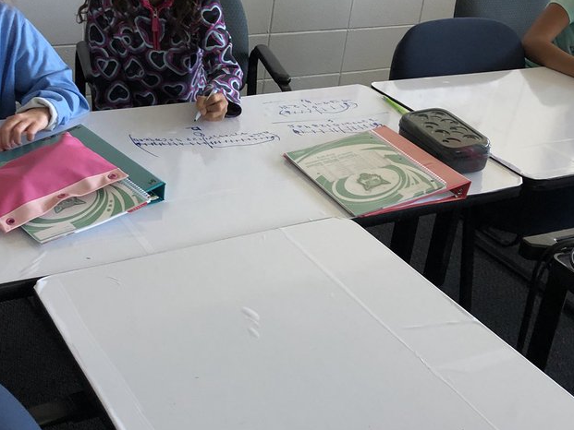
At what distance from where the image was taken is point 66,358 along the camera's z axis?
3.55 feet

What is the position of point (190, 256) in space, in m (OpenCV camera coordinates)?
(-0.15, 0.06, 1.28)

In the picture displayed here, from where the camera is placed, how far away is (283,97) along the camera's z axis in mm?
1962

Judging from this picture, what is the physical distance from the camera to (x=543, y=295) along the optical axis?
160cm

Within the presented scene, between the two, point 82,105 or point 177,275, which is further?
point 82,105

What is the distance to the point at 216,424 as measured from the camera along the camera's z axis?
3.28 feet

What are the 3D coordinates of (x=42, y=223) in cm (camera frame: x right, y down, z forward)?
(-38, 1, 130)

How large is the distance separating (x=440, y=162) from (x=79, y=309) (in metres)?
0.83

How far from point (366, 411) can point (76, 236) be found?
1.76ft

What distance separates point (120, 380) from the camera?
1.04 metres

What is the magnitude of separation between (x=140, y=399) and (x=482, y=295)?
173 centimetres

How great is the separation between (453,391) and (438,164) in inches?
25.7

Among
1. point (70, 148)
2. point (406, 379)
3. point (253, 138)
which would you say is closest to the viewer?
point (406, 379)

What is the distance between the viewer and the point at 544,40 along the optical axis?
246cm

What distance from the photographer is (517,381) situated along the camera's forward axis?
3.72 ft

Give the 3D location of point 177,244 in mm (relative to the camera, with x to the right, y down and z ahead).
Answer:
(-175, 45, 1323)

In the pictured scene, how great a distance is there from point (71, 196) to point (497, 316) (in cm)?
151

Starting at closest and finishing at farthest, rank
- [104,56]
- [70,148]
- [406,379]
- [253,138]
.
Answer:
1. [406,379]
2. [70,148]
3. [253,138]
4. [104,56]

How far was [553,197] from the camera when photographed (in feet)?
7.21

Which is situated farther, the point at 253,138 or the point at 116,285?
the point at 253,138

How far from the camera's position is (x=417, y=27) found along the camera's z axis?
228 cm

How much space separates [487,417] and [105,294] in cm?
53

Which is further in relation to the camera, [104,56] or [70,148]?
[104,56]
